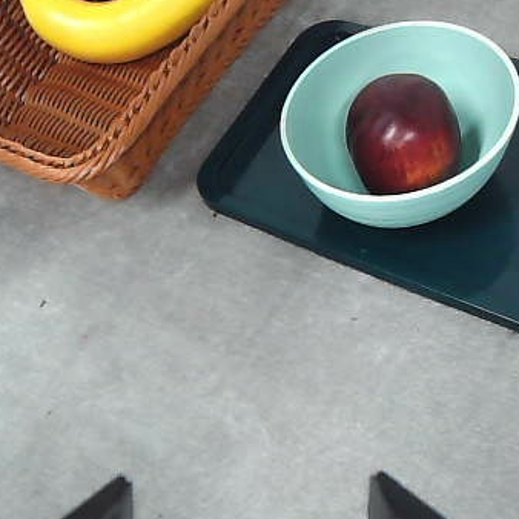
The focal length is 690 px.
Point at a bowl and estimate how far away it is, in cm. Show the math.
Pixel: (458, 57)
Edge pixels: (321, 199), (483, 37)
Size in the image = √((483 − 321)² + (199 − 37)²) = 229 px
Real size ≈ 12.1 cm
Depth = focal length × real size / size in the image = 690 × 12.1 / 229 = 36.5 cm
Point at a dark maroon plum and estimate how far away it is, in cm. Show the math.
Pixel: (404, 132)
Edge pixels: (347, 146), (456, 118)
Size in the image = √((456 − 347)² + (146 − 118)²) = 113 px
Real size ≈ 5.6 cm
Depth = focal length × real size / size in the image = 690 × 5.6 / 113 = 34.2 cm
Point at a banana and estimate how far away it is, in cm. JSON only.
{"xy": [123, 29], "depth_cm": 47.0}
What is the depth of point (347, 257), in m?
0.383
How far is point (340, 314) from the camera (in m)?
0.375
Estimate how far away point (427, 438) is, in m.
0.331
